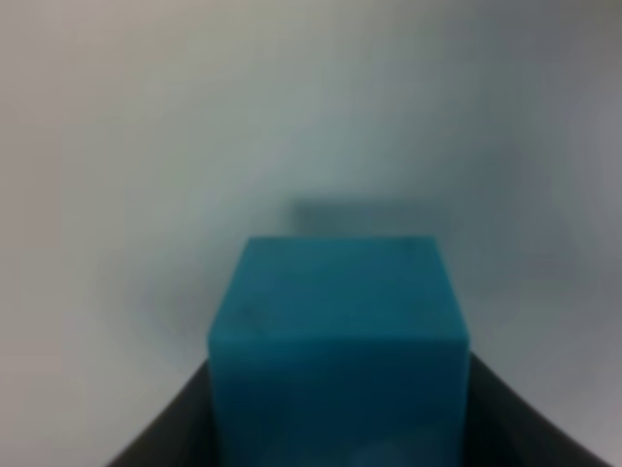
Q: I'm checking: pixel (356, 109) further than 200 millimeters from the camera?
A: No
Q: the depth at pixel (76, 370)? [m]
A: Approximately 0.152 meters
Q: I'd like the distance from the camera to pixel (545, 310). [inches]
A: Approximately 5.8 inches
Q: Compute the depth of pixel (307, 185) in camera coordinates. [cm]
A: Approximately 13.1 centimeters
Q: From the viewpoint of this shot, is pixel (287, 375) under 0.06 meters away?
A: No
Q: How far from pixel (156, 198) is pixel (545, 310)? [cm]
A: Approximately 9.7 centimeters
